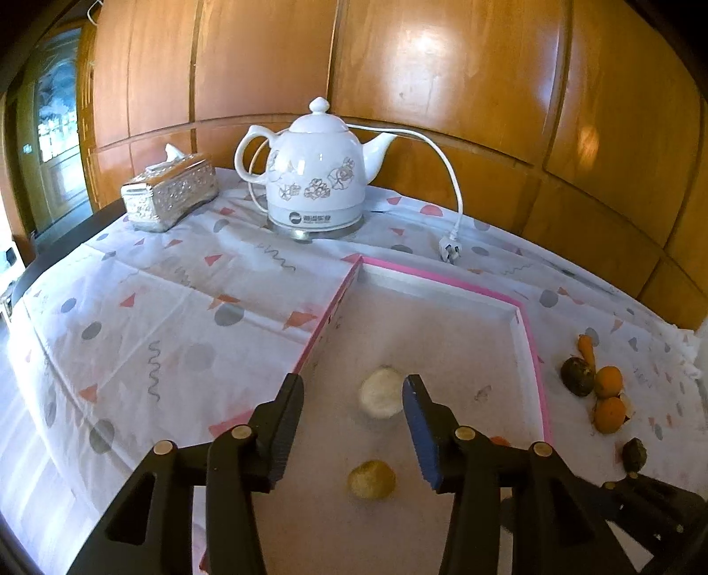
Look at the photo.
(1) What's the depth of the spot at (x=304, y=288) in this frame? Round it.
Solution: 28 cm
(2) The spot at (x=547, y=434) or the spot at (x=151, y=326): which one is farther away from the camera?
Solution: the spot at (x=151, y=326)
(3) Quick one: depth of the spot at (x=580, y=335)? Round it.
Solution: 27 cm
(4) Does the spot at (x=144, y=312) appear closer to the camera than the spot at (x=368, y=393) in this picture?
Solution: no
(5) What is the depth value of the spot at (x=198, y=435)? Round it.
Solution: 16 cm
